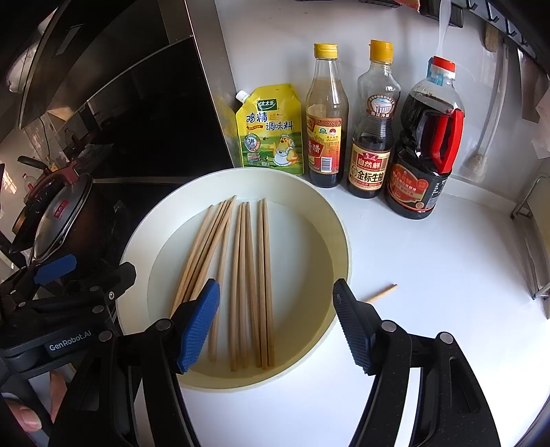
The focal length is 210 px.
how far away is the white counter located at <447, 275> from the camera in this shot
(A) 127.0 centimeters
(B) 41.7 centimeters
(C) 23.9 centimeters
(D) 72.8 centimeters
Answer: (C) 23.9 centimeters
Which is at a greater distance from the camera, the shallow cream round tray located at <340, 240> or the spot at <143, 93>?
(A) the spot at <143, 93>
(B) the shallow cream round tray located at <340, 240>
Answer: (A) the spot at <143, 93>
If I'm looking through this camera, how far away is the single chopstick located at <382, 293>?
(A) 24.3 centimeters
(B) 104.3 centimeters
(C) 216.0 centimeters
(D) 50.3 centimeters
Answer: (A) 24.3 centimeters
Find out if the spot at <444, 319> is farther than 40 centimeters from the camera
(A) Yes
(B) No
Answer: (B) No
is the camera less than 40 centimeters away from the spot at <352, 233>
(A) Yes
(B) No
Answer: (A) Yes
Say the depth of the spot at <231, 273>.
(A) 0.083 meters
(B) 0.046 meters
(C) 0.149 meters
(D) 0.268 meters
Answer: (D) 0.268 meters
